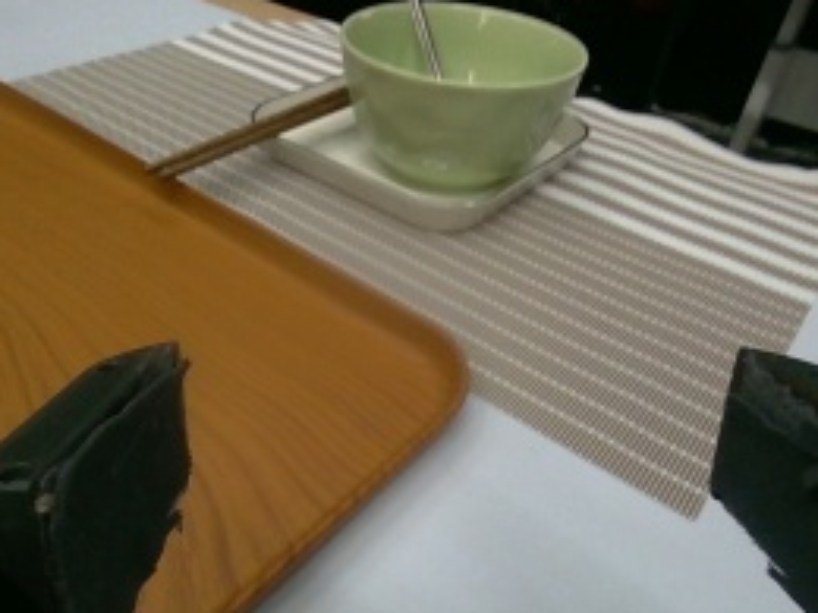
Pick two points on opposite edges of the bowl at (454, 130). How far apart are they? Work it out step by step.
Real size ≈ 9.9 cm
Opposite edges: (353, 97), (571, 97)
Size in pixels = 571 − 353 = 218 px
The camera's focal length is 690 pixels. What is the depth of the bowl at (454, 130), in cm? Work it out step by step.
Distance = focal length × real size / size in pixels = 690 × 9.9 / 218 = 31.3 cm
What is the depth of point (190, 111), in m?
0.41
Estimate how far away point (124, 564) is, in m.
0.08
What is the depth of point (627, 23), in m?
1.81
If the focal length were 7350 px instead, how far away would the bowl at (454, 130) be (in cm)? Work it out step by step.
Distance = focal length × real size / size in pixels = 7350 × 9.9 / 218 = 333.8 cm
